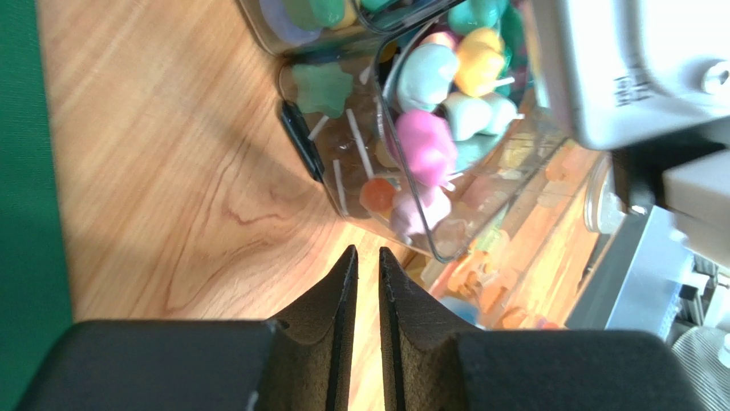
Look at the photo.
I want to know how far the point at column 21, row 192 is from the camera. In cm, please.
About 9.9 cm.
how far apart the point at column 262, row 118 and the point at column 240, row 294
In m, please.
About 0.071 m.
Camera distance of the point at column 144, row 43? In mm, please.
About 113 mm.
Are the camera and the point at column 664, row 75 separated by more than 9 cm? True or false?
False.
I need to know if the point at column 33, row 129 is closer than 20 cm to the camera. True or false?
True.
